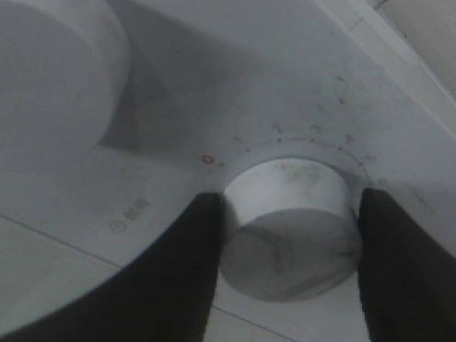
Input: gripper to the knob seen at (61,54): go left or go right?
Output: left
